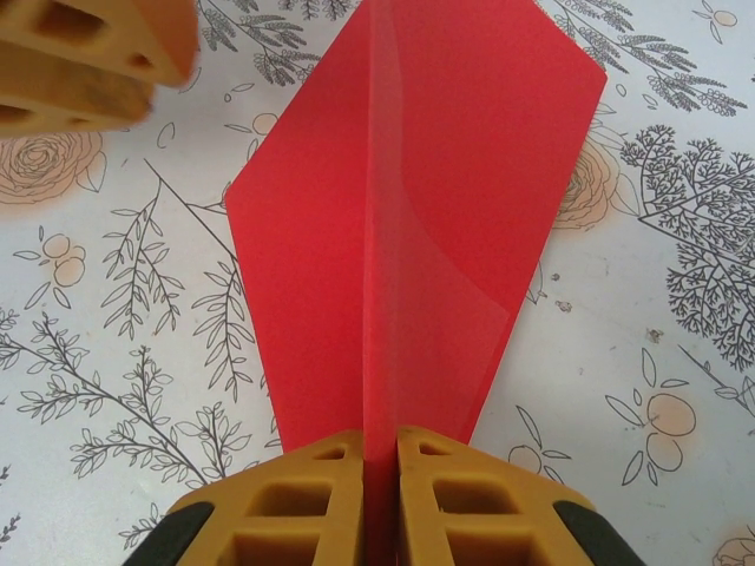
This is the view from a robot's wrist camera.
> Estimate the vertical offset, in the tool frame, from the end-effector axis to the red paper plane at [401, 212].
0.031 m up
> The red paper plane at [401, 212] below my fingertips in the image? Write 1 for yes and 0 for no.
0
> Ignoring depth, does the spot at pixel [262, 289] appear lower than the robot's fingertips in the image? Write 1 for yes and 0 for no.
0
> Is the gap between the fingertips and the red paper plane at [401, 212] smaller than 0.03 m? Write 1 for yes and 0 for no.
0
